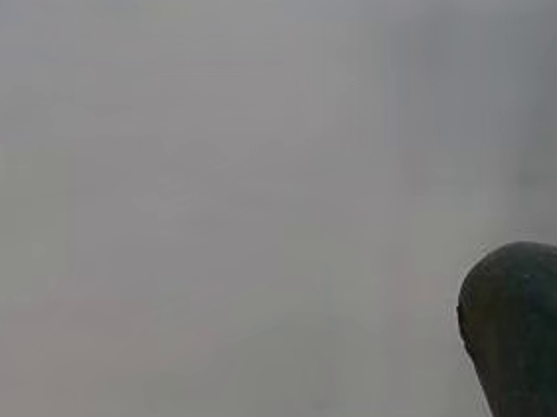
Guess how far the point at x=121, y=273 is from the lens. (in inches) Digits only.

30.9

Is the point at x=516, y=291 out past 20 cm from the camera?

No.

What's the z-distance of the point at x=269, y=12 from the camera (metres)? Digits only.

0.738

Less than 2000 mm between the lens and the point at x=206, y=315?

Yes.

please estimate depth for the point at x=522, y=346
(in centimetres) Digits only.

9.1

